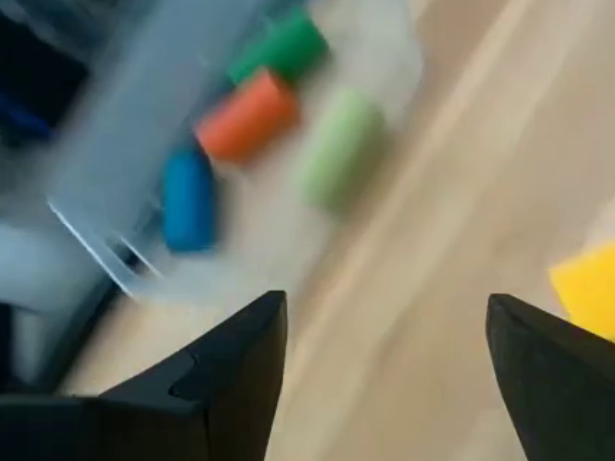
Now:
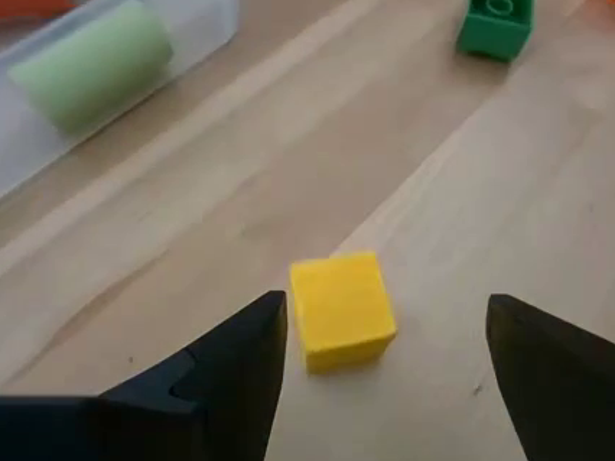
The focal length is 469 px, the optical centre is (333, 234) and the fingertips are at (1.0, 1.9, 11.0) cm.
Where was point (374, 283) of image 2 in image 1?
out of view
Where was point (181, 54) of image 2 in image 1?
[390, 114]
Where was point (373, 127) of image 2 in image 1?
[589, 102]
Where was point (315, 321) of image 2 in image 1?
[587, 316]
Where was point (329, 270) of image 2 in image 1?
[588, 266]
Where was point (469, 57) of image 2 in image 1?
out of view
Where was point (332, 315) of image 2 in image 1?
[604, 306]
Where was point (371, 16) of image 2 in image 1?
out of view
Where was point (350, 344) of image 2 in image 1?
out of view
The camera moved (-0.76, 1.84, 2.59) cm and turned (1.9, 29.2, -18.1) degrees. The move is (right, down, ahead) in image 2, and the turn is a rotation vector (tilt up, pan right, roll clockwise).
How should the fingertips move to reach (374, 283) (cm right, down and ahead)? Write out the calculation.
Match in image 1: out of view, so can't triangulate
Depth ≈ 15.1 cm
Right of the camera = (x - centre x) × depth / focal length = (374 - 333) × 15.1 / 469 = 1.3 cm
Down from the camera = (y - centre y) × depth / focal length = (283 - 234) × 15.1 / 469 = 1.6 cm
From the fingertips = (right, down, depth) - fingertips = (1.3, 1.6, 15.1) - (1.0, 1.9, 11.0) = (0.3, -0.3, 4.1) cm
Between the fingers? no
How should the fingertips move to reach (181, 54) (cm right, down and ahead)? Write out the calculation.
Match in image 1: (390, 114)
Lens distortion: small
With the camera's turn undone = (390, 114) rotated by (-1.9, -29.2, 18.1) degrees = (181, 110)
Parallax in y = 110 - 54 = 56 px
Pixels from centre = 110 - 234 = -124 px
Depth = (focal length × move down - pixels from centre × move ahead) / parallax = (469 × 1.84 - (-124) × 2.59) / 56 = (862.96 - (-321.16)) / 56 = 1184.12 / 56 = 21.1 cm
Right of the camera = (x - centre x) × depth / focal length = (181 - 333) × 21.1 / 469 = -6.8 cm
Down from the camera = (y - centre y) × depth / focal length = (54 - 234) × 21.1 / 469 = -8.1 cm
From the fingertips = (right, down, depth) - fingertips = (-6.8, -8.1, 21.1) - (1.0, 1.9, 11.0) = (-7.8, -10.0, 10.1) cm
Between the fingers? no
